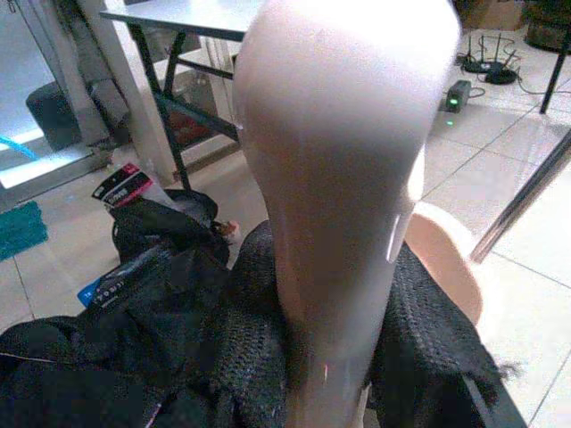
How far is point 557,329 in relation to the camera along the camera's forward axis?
82.1cm

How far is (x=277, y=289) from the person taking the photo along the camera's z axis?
0.06 metres

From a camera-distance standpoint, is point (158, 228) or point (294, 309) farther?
point (158, 228)

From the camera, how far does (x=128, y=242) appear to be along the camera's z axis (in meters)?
0.88

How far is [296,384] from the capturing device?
0.226ft

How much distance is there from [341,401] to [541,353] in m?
0.93

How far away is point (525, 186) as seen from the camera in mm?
403

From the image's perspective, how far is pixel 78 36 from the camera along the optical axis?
1.35 meters

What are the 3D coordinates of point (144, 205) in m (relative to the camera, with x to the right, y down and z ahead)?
(-0.365, -0.025, 0.910)

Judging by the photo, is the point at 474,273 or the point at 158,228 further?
the point at 158,228

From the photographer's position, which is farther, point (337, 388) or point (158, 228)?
point (158, 228)

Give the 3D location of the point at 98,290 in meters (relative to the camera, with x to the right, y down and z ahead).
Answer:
(-0.411, 0.160, 0.775)

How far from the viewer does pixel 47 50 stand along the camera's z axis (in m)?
1.43

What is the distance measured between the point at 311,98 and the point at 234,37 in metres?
0.54

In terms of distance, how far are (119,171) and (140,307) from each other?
0.36 metres

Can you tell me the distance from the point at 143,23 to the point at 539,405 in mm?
1122

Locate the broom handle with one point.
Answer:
(343,178)

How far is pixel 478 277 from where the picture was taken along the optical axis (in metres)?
0.43
